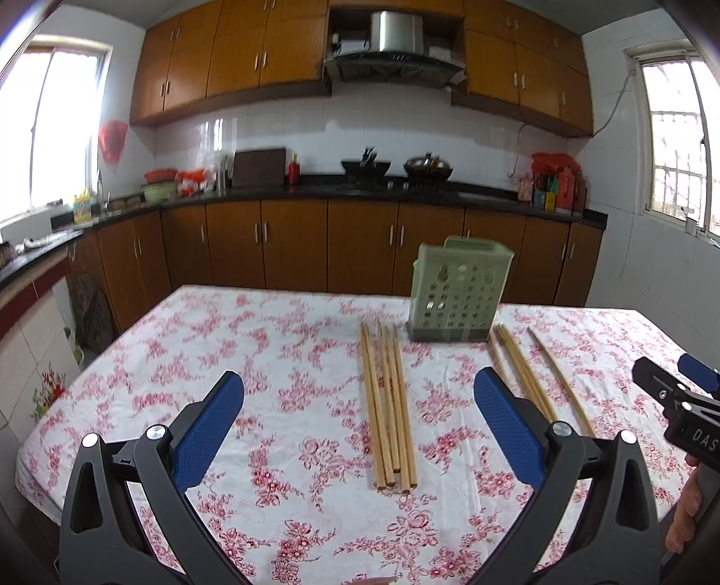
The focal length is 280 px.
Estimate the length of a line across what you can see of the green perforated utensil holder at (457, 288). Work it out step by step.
Actual size ≈ 15.4 cm
Edges: (454, 342), (466, 236)
Size in the image = √((466 − 454)² + (342 − 236)²) = 107 px
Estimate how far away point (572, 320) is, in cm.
46.1
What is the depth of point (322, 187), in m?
1.568
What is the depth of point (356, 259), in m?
1.526
